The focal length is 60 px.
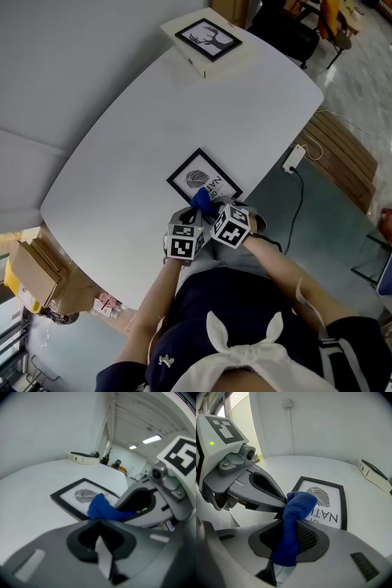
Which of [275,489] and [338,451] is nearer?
[275,489]

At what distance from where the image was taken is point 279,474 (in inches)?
10.10

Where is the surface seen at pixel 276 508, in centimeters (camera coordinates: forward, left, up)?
(9.0, 2.8, -3.1)

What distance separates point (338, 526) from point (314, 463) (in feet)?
1.08

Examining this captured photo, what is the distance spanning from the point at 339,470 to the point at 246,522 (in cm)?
43.4

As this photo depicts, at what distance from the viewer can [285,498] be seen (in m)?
0.12

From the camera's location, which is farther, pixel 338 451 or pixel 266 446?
pixel 266 446

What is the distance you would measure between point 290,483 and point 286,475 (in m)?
0.06

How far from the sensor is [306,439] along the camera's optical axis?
0.40 metres

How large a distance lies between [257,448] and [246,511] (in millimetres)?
1027

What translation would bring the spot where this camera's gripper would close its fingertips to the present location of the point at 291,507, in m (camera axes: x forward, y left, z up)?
(0.001, -0.010, 0.020)

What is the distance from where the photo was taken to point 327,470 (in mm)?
260

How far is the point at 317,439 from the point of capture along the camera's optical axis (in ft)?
1.25

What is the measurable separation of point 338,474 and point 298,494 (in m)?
0.24

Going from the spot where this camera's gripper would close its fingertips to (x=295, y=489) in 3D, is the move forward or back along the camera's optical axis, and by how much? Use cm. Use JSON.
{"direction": "forward", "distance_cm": 6.2}

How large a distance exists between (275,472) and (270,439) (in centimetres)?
47.1

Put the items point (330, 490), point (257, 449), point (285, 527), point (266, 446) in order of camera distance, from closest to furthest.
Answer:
point (285, 527)
point (330, 490)
point (266, 446)
point (257, 449)

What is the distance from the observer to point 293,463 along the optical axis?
1.117 ft

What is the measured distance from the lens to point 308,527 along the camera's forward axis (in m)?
0.07

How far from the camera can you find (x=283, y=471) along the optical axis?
27.1 cm

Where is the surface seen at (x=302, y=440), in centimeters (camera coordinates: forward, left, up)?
(41.8, -7.9, 43.0)

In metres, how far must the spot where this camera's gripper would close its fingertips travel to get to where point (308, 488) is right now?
0.10

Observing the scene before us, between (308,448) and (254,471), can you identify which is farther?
(308,448)

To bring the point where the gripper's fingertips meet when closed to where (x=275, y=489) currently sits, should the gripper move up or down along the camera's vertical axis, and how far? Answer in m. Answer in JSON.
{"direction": "up", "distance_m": 0.055}

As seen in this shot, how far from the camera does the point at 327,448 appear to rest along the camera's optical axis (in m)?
0.41

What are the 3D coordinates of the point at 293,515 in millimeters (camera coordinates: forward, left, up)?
(102, 0, -47)

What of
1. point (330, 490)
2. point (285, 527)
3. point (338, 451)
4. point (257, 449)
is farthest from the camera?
point (257, 449)
